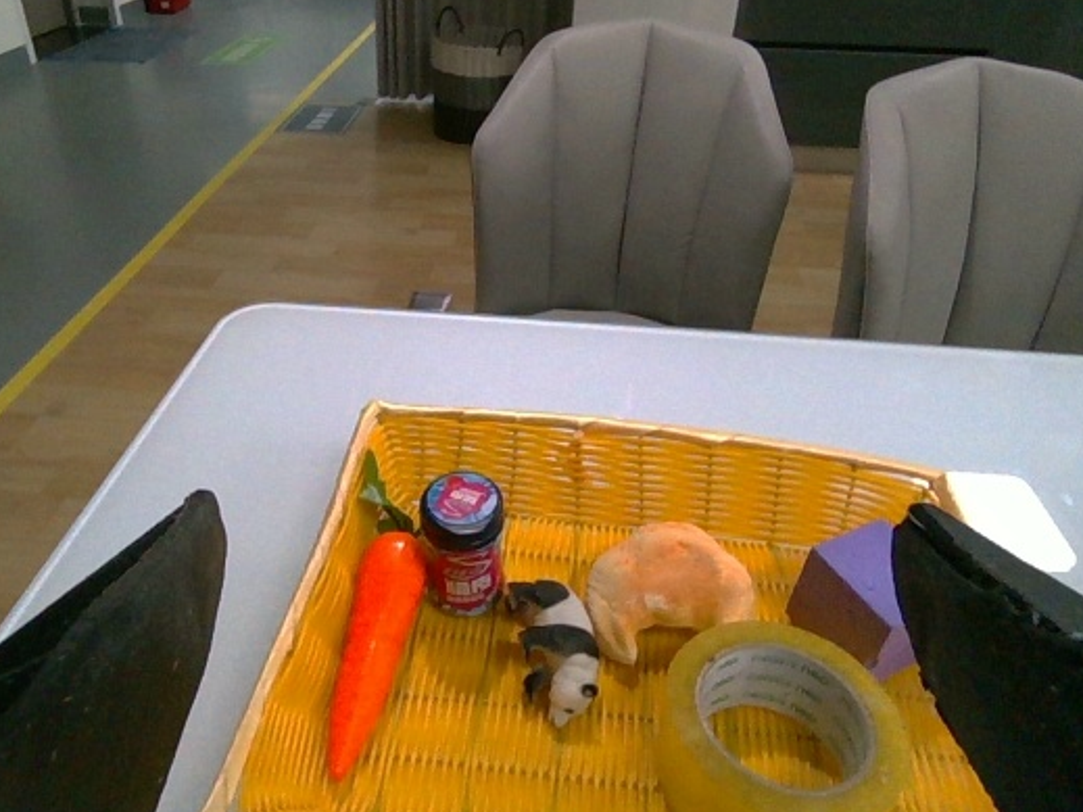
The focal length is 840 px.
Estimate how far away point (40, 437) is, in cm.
180.9
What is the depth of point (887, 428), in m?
0.69
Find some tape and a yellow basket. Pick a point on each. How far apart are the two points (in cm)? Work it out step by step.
Tape: at (764, 664), depth ≈ 43.1 cm
Yellow basket: at (464, 758), depth ≈ 42.2 cm
Offset in the image plane ≈ 16.2 cm
Depth offset = 43.1 − 42.2 = 0.9 cm
Straight-line distance = √(offset in the image plane² + depth offset²) = √(16.2² + 0.9²) = 16.2 cm
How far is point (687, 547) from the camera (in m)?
0.48
